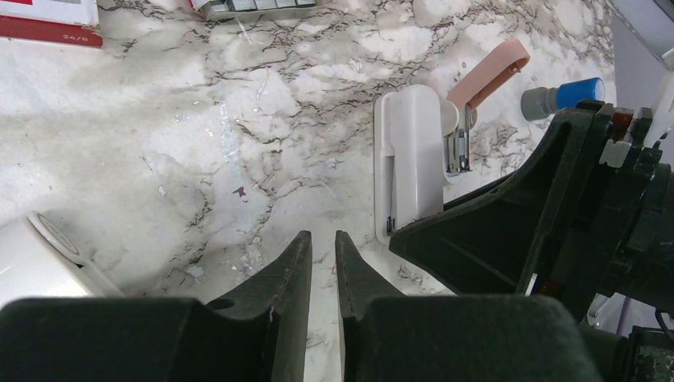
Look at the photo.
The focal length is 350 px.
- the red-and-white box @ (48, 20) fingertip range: 13.4 cm
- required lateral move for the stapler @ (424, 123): right
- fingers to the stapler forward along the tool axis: 9.0 cm
